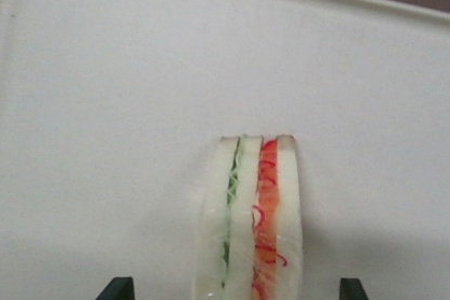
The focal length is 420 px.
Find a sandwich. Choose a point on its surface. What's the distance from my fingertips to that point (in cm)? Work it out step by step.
Where the fingertips would meet: at (240, 289), depth ~ 16.3 cm
Sandwich: at (247, 258), depth ~ 19.7 cm
Forward = object depth - fingertip depth = 19.7 - 16.3 = 3.4 cm
Right of the fingertips ~ 0.1 cm
Down from the fingertips ~ -0.4 cm
Straight-line distance = sqrt(forward**2 + right**2 + down**2) = sqrt(3.4**2 + 0.1**2 + (-0.4)**2) = 3.4 cm
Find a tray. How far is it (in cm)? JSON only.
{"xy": [85, 108], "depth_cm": 25.9}
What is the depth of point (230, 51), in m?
0.260
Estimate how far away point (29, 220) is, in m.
0.261
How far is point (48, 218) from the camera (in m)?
0.262
